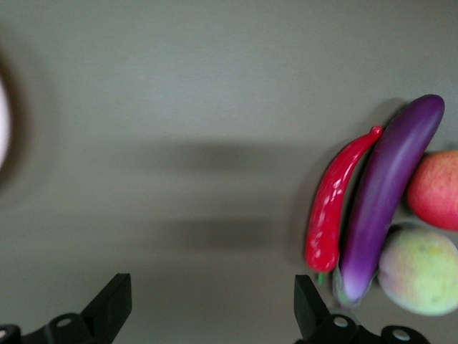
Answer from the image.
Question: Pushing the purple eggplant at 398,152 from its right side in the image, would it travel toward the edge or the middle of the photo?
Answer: the middle

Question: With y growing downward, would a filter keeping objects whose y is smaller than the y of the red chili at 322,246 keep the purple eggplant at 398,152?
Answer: yes

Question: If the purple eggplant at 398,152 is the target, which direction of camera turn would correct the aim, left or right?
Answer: right

